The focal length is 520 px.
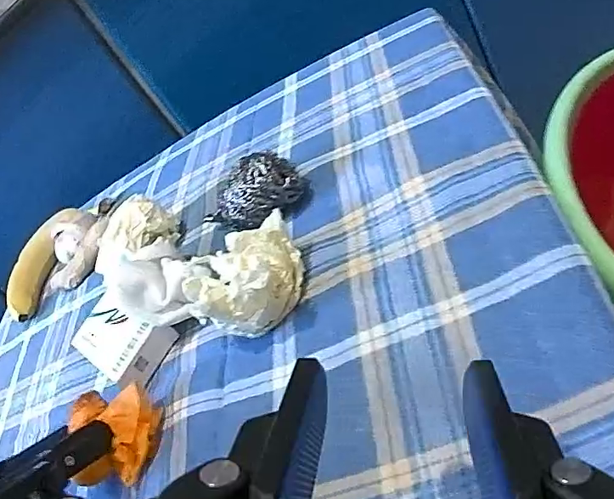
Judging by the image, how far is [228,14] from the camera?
0.636 meters

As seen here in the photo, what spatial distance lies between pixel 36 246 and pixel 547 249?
0.508m

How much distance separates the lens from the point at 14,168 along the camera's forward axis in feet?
2.111

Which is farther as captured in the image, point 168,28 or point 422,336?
point 168,28

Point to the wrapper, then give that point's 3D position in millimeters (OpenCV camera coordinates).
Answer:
(128,427), at (-99, 95, 260)

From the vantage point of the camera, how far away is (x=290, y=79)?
1.612 feet

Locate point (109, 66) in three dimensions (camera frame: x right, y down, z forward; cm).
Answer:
(-26.7, -23.4, 62.4)

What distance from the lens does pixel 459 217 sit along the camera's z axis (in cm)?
25.1

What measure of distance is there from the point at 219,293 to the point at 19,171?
55.7cm

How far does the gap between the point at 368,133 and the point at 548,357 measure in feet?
0.687

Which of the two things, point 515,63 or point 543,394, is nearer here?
point 543,394

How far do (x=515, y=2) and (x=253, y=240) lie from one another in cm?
72.7

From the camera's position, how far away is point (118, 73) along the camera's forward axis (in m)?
0.631

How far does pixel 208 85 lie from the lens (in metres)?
0.680

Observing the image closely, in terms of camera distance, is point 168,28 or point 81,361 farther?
point 168,28

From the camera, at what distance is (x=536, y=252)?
21.2cm

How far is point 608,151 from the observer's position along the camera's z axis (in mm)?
301

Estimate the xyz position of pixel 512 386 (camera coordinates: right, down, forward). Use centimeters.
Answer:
(7.6, 5.3, 18.1)
